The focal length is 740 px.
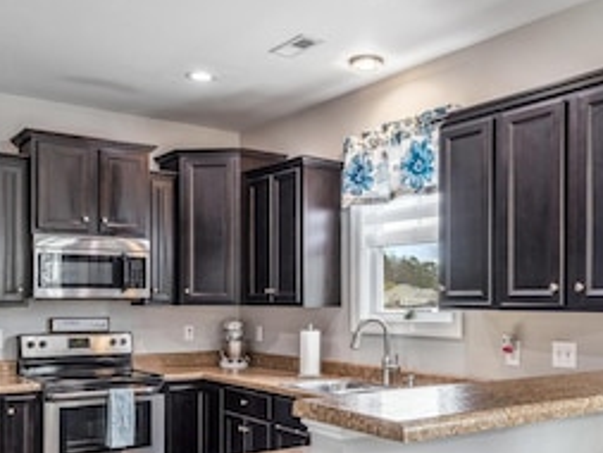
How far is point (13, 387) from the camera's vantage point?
436 cm

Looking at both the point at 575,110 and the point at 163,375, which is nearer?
the point at 575,110

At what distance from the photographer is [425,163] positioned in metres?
4.09

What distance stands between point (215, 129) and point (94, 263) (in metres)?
1.54

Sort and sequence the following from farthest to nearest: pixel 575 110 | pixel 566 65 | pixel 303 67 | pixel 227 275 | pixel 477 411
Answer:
pixel 227 275 → pixel 303 67 → pixel 566 65 → pixel 575 110 → pixel 477 411

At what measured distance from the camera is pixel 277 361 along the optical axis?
5266 mm

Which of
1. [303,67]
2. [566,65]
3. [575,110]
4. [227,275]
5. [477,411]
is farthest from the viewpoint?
[227,275]

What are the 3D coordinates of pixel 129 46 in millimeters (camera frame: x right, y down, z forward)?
(-886, -926, 4019)

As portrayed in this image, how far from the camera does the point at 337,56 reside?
410 centimetres

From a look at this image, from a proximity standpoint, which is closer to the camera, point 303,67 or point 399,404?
point 399,404

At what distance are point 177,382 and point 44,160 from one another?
1624 mm

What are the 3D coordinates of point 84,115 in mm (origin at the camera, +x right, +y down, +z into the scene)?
(-1490, -750, 5308)

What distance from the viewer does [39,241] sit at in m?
4.66

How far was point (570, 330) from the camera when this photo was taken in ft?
10.7

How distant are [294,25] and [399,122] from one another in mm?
919

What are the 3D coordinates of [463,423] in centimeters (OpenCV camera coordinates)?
(34, 41, 151)

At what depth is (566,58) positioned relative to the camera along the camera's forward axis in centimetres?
339

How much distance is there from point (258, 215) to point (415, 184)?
1312 mm

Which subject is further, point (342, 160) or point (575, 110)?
point (342, 160)

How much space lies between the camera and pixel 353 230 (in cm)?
469

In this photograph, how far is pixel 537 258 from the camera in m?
2.94

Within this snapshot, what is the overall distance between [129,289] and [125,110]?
131 cm

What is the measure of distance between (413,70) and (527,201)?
154 centimetres
